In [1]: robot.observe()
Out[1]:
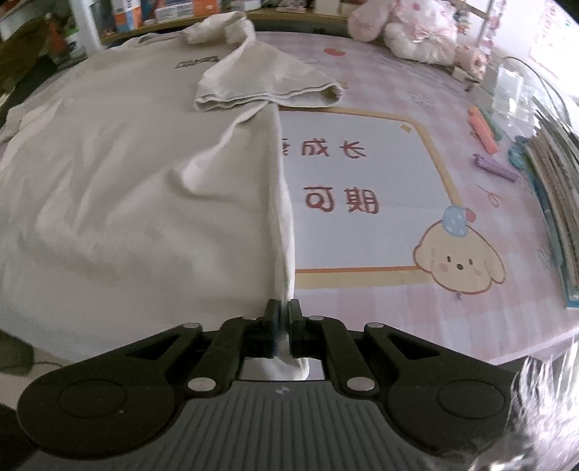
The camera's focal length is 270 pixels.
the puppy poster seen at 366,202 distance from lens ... 8.5in
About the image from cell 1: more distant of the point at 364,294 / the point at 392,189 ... the point at 392,189
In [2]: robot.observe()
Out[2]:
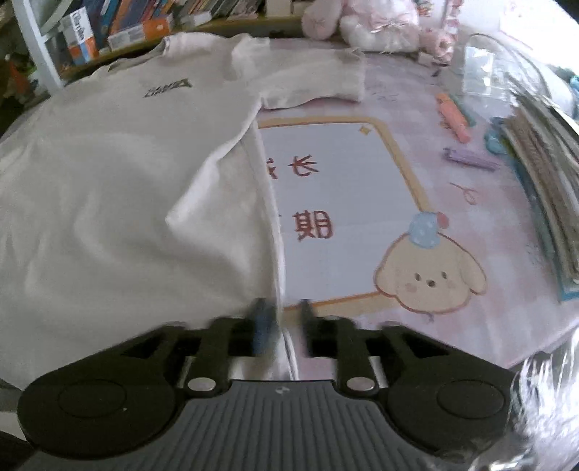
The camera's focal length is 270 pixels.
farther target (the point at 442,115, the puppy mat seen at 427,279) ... the point at 442,115
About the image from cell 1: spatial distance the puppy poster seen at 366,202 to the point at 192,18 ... 22.0in
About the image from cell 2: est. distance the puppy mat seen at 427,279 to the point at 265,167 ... 6.4in
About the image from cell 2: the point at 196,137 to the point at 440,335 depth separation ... 3.8in
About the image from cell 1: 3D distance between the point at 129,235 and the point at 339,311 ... 6.5in
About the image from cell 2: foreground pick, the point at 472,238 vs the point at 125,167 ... the point at 472,238
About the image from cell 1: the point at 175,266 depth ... 7.0in
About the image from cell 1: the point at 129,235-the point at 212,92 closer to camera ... the point at 129,235
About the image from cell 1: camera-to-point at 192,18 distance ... 16.4in
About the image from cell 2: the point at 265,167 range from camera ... 8.9in
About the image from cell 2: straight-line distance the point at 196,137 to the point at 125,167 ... 3.3in
